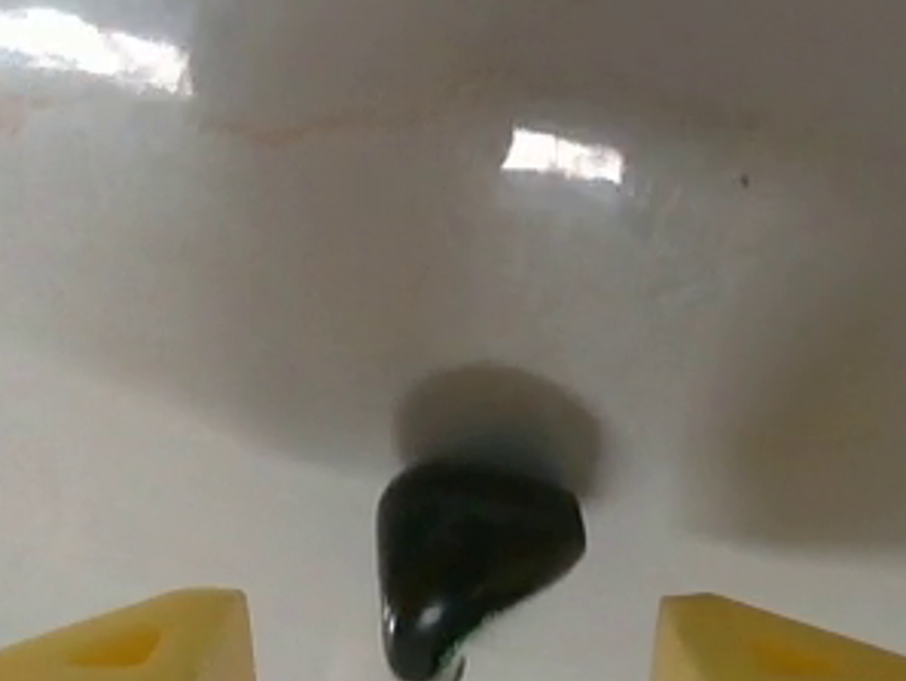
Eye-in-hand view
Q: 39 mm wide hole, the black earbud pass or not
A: Yes.
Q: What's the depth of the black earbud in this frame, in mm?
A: The black earbud lies at roughly 94 mm from the camera.
